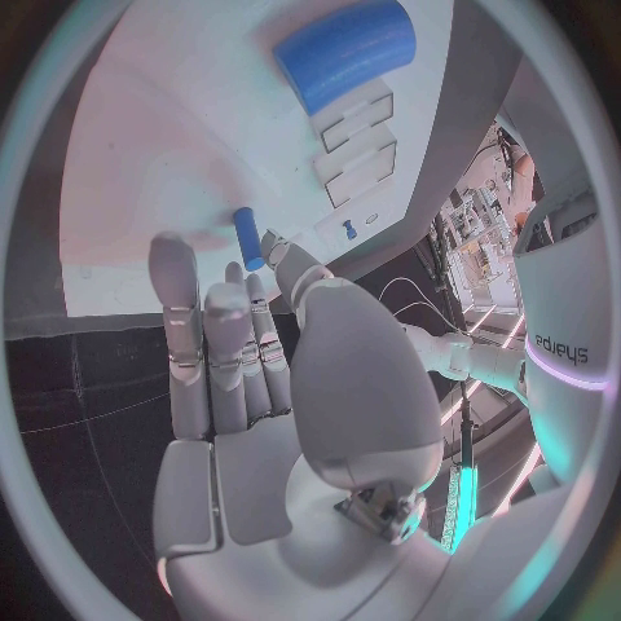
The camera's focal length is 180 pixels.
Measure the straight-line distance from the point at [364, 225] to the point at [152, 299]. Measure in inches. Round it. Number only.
13
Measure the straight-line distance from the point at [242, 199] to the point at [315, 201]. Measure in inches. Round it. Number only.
3
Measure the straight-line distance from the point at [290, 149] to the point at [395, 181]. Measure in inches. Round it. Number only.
6
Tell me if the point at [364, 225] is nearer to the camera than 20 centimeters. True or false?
False
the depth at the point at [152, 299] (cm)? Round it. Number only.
17
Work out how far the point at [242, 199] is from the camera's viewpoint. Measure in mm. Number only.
126
